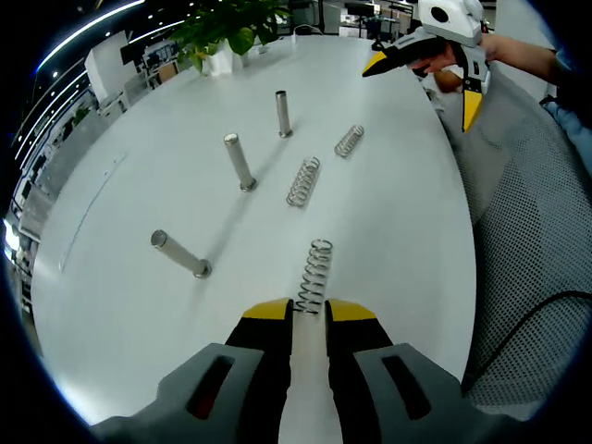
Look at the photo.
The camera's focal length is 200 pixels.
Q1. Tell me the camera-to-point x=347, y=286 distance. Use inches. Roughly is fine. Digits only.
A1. 5

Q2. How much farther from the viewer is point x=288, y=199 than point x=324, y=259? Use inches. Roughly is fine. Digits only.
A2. 1

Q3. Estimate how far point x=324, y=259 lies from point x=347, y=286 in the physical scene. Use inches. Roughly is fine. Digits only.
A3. 1

